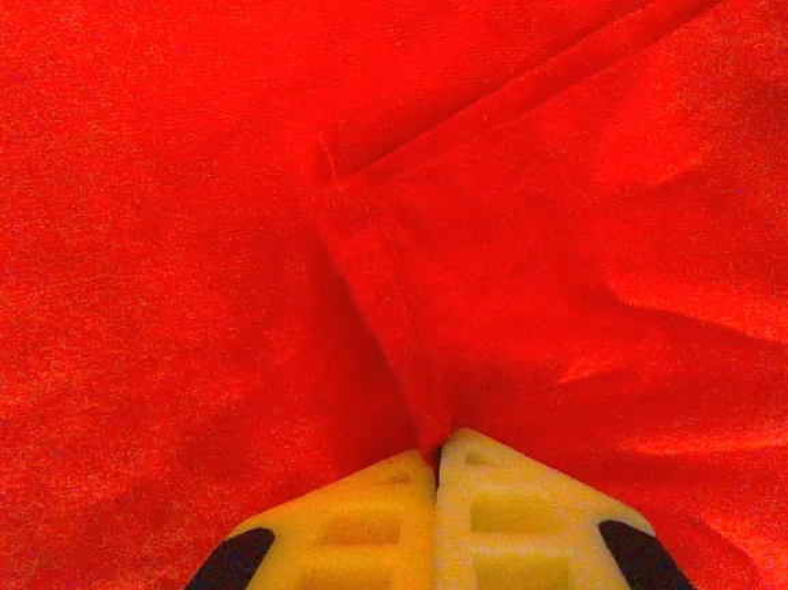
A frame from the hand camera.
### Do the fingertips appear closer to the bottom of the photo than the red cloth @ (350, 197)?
yes

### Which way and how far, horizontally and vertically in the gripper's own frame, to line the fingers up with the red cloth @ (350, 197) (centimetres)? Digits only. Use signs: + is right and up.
-1.4, 4.4

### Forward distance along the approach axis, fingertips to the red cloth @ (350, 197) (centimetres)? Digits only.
1.3

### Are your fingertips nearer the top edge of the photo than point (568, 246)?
no

